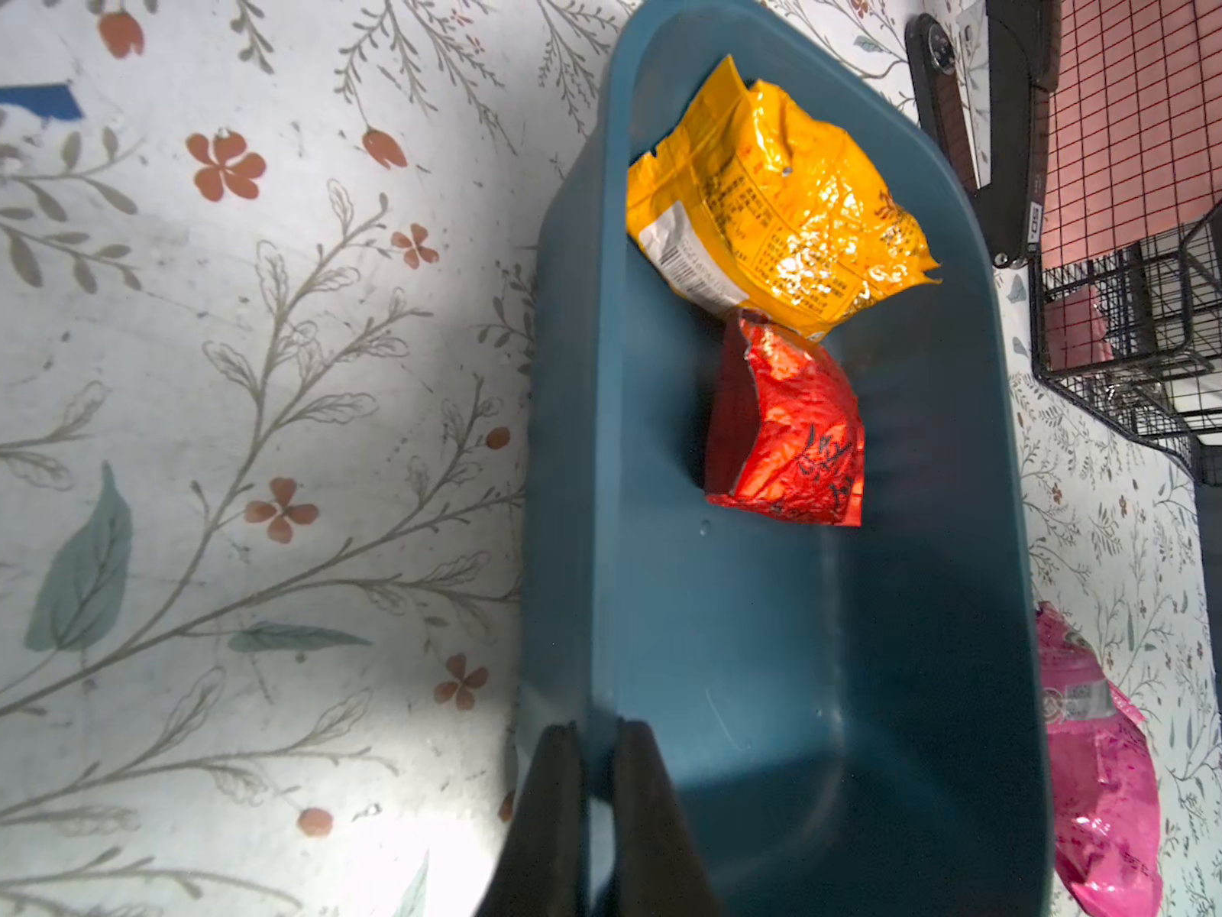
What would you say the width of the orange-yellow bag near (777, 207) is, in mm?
About 86 mm.

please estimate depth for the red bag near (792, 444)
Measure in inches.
The depth is 6.3 in.

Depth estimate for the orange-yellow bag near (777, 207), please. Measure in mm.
The orange-yellow bag near (777, 207) sits about 154 mm away.

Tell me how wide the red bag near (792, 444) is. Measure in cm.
Close to 5.3 cm.

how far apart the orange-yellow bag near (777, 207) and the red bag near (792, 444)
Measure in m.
Close to 0.067 m.

